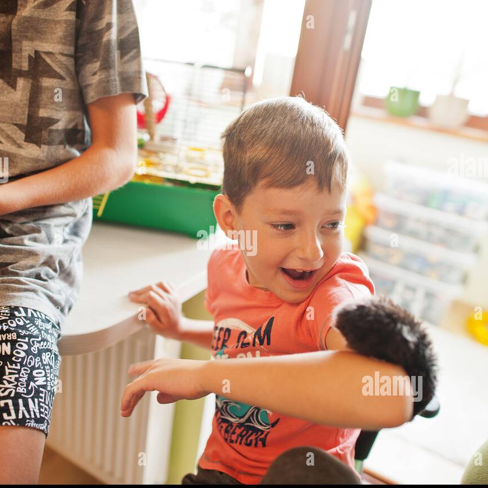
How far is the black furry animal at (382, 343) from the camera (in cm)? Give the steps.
Opposite edges: (338, 308), (436, 414)
Actual size: about 15.3 cm
Size in the image = sqrt((436 - 338)^2 + (414 - 308)^2) = 144 px
Focal length: about 500 px
Distance = focal length * actual size / size in the image = 500 * 15.3 / 144 = 53.1 cm
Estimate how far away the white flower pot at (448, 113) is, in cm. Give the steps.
Opposite edges: (428, 111), (468, 111)
Actual size: about 20.3 cm
Size in the image = 468 - 428 = 40 px
Distance = focal length * actual size / size in the image = 500 * 20.3 / 40 = 253.8 cm
